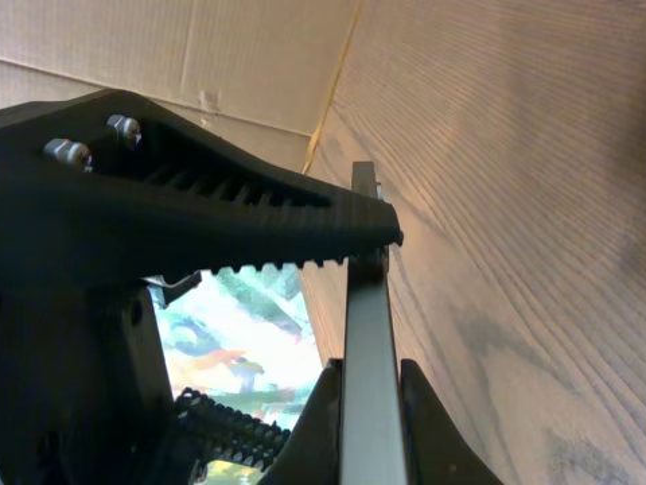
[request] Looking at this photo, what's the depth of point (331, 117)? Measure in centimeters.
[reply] 67.9 cm
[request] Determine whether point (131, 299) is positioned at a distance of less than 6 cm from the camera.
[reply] no
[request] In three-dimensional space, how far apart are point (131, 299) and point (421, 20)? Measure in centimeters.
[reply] 42.7 cm
